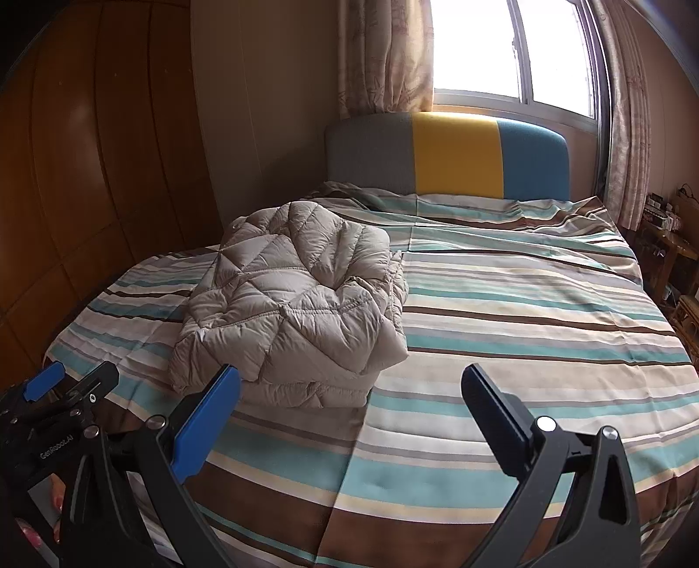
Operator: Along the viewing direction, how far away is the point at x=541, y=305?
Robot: about 15.3 in
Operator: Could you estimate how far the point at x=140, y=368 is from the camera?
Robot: about 13.4 in
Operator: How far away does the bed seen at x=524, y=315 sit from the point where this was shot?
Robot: about 14.8 in
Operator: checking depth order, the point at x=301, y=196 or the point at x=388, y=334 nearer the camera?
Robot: the point at x=388, y=334
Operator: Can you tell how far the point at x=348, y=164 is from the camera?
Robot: about 42.0 in
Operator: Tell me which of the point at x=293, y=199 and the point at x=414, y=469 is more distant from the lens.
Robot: the point at x=293, y=199
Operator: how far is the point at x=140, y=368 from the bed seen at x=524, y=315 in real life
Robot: about 25.6 in
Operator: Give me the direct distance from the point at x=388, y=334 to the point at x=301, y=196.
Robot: about 57.5 in
